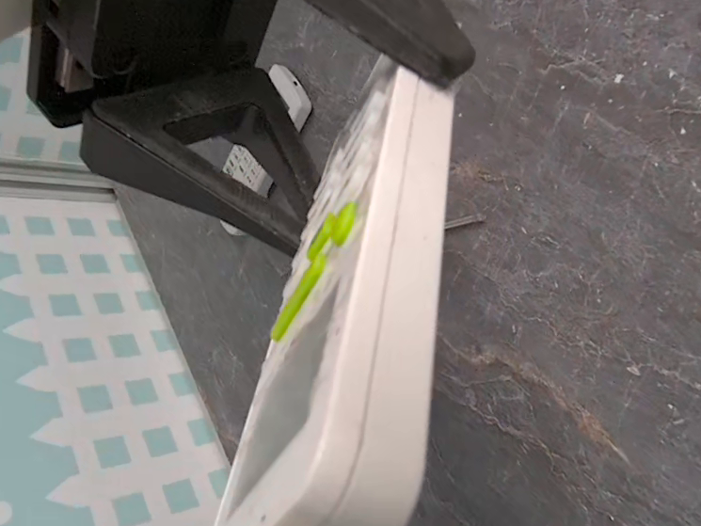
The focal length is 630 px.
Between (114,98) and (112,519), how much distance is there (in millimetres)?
487

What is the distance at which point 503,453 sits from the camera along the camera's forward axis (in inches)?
15.37

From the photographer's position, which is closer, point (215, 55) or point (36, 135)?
point (215, 55)

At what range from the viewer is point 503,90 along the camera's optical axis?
0.39 m

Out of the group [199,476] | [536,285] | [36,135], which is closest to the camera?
[536,285]

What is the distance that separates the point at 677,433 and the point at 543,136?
0.17m

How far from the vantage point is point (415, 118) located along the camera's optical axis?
127mm

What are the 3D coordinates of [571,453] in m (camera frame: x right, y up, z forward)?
(0.126, -0.101, 0.358)

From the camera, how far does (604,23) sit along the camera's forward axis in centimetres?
34.7

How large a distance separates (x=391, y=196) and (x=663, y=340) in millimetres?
267

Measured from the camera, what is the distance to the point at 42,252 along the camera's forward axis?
2.428 ft

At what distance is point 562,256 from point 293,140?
0.691ft

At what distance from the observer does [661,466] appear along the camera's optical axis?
1.061 feet

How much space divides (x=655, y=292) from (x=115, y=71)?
0.899 feet

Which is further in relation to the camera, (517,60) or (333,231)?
(517,60)

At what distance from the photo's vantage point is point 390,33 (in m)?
0.14

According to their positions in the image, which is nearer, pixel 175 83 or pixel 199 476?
pixel 175 83

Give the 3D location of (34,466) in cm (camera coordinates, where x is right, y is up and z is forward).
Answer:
(-28.7, -17.2, 56.6)

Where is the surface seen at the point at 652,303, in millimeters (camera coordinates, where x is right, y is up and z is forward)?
(156, -20, 327)

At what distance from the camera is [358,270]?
0.10m

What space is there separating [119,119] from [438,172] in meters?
0.11

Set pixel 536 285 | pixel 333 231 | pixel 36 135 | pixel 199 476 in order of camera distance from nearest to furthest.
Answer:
pixel 333 231 → pixel 536 285 → pixel 199 476 → pixel 36 135

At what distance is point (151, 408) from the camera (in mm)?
669
